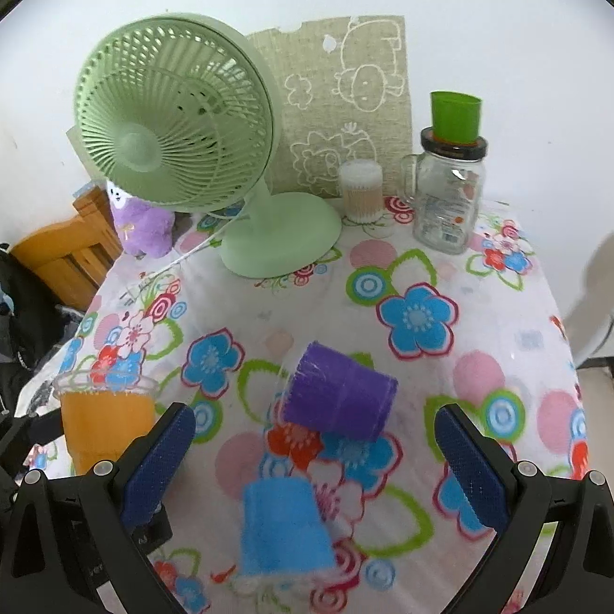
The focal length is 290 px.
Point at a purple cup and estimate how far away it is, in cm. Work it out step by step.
Pixel: (340, 392)
Edge pixels: (291, 378), (388, 413)
Size in pixels = √((388 − 291)² + (413 − 378)²) = 103 px
True size ≈ 7.1 cm
Distance from the camera = focal length × true size / size in pixels = 290 × 7.1 / 103 = 20.0 cm
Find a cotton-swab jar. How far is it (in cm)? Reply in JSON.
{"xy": [361, 191], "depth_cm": 33.7}
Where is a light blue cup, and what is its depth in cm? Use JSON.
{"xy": [285, 528], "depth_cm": 14.6}
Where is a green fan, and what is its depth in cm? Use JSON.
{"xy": [203, 156], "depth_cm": 18.7}
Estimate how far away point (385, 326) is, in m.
0.283
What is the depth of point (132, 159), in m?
0.180
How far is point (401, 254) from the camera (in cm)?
33.4
